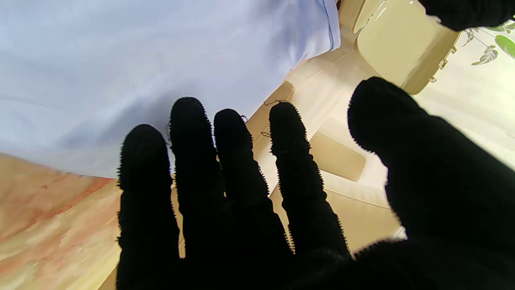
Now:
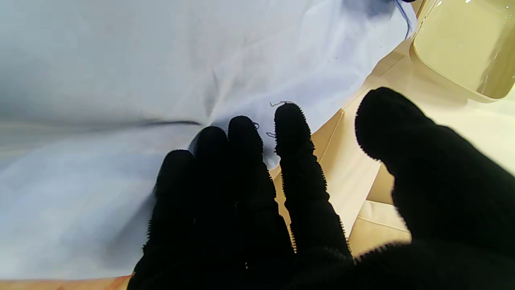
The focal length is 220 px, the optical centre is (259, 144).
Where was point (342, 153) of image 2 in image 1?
hidden
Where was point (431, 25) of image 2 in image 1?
[377, 24]
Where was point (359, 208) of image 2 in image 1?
hidden
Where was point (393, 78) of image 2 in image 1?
[343, 65]
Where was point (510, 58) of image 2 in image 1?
[433, 62]
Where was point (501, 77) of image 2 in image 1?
[421, 77]
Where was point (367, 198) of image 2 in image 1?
hidden
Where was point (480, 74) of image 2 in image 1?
[407, 72]
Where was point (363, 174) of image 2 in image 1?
hidden
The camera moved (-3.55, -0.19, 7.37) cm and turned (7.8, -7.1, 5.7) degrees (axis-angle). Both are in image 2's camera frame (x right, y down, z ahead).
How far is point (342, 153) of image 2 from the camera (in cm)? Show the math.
Match in image 1: hidden, so can't triangulate
Depth: about 39.2 cm
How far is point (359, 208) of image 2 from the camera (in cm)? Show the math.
Match in image 1: hidden, so can't triangulate
Depth: about 32.8 cm
